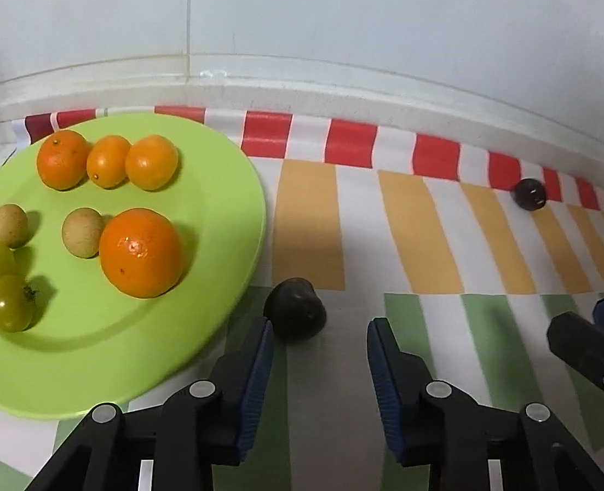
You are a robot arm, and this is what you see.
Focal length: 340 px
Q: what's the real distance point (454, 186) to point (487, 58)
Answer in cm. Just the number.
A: 11.4
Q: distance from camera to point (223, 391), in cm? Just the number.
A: 7.4
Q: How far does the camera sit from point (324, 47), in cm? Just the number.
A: 21.6
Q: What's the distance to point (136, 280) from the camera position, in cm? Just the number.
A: 12.8
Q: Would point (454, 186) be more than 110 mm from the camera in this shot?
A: Yes.
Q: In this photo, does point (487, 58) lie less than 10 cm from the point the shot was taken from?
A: No.
